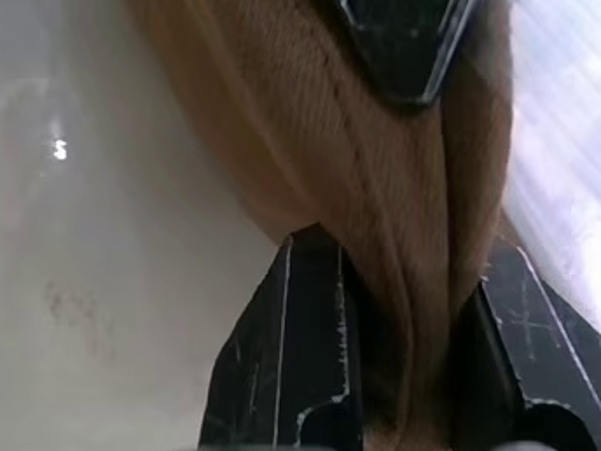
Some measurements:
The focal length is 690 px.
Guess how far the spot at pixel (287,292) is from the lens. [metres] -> Its depth is about 0.070 m.
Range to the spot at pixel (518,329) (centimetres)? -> Roughly 6.7 cm.
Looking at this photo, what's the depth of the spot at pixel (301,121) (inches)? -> That's 2.8 in.
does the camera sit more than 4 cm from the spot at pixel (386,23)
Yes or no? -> Yes.
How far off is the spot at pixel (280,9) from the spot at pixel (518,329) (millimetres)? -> Looks like 40 mm.
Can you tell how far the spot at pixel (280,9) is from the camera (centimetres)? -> Its depth is about 6.8 cm.
